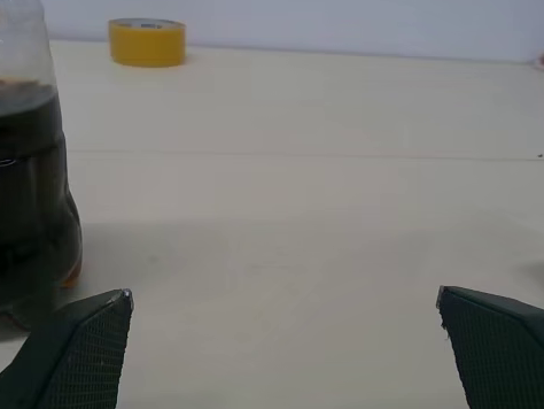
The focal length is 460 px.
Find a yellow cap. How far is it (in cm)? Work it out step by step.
Pixel: (163, 37)
Endpoints: (110, 42), (185, 42)
Apparent size = 185 − 110 = 75 px
True size ≈ 9.0 cm
Distance = focal length × true size ÷ apparent size = 460 × 9.0 ÷ 75 = 55.2 cm
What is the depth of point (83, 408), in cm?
7.3
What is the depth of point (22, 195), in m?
0.151
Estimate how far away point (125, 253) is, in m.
0.224
